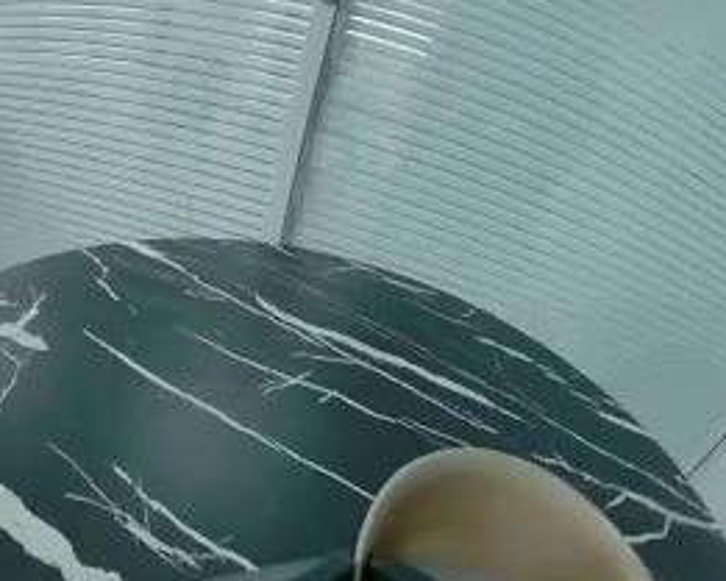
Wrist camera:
### What's the camera depth reading for the bowl at [515, 529]?
0.125 meters

### What's the range from the camera to pixel [546, 268]?
0.705 meters

### Depth estimate for pixel [70, 557], please.
0.161 meters

### Find which of pixel [524, 262] and pixel [326, 551] lies farther from the camera.
Pixel [524, 262]

